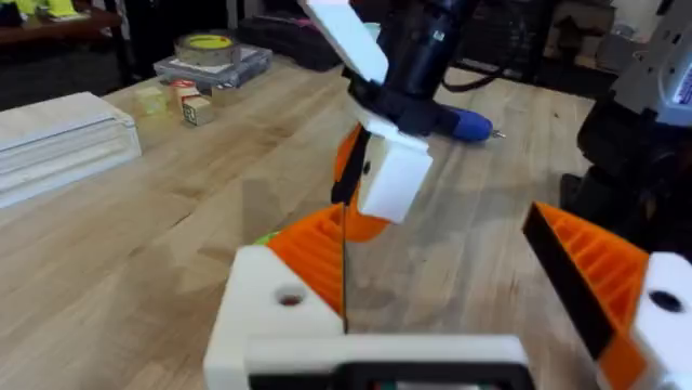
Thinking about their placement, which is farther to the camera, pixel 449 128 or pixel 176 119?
pixel 176 119

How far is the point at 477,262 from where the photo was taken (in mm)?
408

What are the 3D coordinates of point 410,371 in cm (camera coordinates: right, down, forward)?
(1.7, 4.3, 9.9)

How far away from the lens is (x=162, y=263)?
36.8 centimetres

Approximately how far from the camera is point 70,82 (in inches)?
101.80

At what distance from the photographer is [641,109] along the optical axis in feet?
1.156

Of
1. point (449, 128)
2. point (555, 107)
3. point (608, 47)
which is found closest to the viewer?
point (449, 128)

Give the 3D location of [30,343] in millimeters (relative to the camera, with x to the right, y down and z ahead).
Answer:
(-233, 108, 293)

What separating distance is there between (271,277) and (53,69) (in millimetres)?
3391

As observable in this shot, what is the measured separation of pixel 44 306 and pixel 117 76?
2.912m

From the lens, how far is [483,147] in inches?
24.18

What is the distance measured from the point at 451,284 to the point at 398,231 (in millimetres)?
85

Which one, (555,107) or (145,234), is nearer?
(145,234)

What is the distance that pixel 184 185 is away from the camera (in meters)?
0.465

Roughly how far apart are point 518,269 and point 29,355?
429 mm

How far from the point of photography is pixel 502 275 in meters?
0.398

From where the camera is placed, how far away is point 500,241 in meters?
0.441
